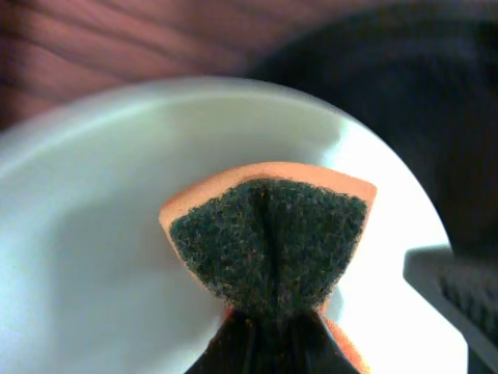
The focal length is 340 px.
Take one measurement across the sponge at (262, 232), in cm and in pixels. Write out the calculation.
Physical size ≈ 5.1 cm
Endpoints: (170, 199), (348, 263)
Size in pixels = √((348 − 170)² + (263 − 199)²) = 189 px
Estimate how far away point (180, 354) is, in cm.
11.1
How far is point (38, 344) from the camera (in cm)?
9.7
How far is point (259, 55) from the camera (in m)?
0.129
